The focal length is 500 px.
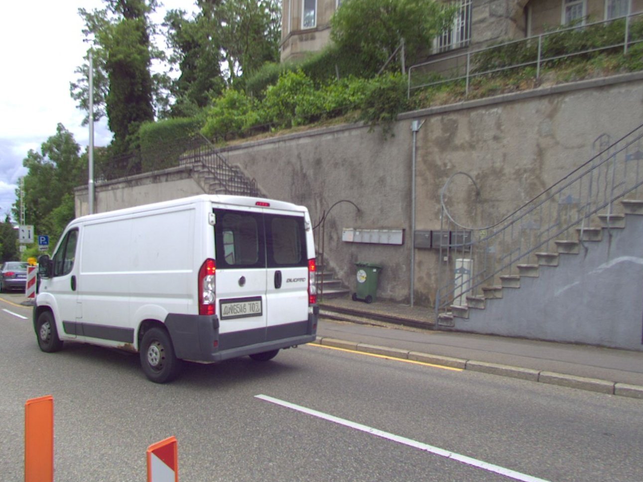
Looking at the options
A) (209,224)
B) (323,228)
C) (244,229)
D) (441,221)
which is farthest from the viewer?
(441,221)

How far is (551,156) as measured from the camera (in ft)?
31.2

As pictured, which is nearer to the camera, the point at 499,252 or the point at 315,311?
the point at 315,311

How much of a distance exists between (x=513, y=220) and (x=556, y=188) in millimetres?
920

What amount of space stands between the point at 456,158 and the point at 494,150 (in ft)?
2.52

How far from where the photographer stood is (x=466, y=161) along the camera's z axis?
10490 mm

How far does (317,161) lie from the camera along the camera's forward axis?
13.2m

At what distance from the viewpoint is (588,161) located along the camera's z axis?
360 inches

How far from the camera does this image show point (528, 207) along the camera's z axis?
9795 millimetres

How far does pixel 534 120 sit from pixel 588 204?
178 cm

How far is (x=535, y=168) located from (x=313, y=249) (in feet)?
17.1

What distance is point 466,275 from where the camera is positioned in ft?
34.0

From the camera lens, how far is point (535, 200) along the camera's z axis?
9715 mm

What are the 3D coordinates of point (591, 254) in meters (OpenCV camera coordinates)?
(3.91, 0.19, 7.79)

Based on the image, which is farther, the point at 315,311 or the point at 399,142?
the point at 399,142

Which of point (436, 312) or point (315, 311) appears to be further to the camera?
point (436, 312)

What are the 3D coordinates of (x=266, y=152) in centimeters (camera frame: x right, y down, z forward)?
(-167, -256, 1470)

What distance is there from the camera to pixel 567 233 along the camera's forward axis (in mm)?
9305

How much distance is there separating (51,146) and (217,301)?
85.5 feet

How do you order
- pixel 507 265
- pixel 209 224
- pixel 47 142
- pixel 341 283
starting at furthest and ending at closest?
pixel 47 142 → pixel 507 265 → pixel 341 283 → pixel 209 224

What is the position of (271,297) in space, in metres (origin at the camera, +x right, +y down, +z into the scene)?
(-0.51, 0.54, 4.92)

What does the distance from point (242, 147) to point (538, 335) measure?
10.4 meters

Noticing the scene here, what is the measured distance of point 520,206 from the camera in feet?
32.4
